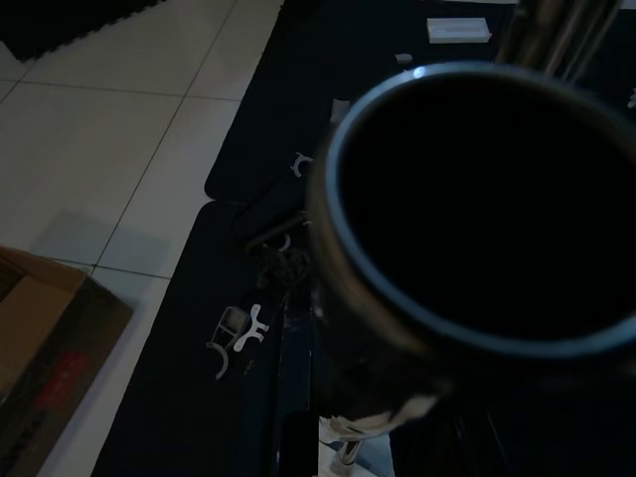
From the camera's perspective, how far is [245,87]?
1062 millimetres

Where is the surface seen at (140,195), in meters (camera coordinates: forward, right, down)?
(0.893, -0.418, -0.098)

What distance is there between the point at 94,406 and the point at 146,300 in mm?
196

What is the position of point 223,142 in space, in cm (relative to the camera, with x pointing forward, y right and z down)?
(96.1, -24.8, -23.3)

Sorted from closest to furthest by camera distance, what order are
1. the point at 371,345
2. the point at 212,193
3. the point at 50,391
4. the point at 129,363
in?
the point at 371,345, the point at 50,391, the point at 129,363, the point at 212,193

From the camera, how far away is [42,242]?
84.3 cm

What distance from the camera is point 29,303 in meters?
0.76

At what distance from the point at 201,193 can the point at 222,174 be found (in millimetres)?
65

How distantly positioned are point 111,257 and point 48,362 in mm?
281

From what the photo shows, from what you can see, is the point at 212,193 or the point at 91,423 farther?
the point at 212,193

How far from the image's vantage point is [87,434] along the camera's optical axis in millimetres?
645

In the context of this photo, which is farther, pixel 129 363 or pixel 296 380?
pixel 129 363

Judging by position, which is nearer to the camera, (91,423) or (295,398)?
(295,398)

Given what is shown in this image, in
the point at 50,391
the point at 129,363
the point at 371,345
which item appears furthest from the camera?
the point at 129,363

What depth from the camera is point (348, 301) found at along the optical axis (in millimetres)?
47

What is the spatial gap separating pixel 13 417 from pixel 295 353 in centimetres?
67.4

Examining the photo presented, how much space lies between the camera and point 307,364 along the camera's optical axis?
0.233 feet

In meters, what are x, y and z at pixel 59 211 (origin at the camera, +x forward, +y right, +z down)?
(0.883, -0.599, -0.062)

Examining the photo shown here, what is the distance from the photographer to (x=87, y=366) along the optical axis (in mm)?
658

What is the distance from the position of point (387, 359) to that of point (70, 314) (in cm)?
67.6

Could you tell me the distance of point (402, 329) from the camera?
43mm

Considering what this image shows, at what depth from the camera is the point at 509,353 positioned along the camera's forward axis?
0.131ft

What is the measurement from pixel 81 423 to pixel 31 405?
112mm
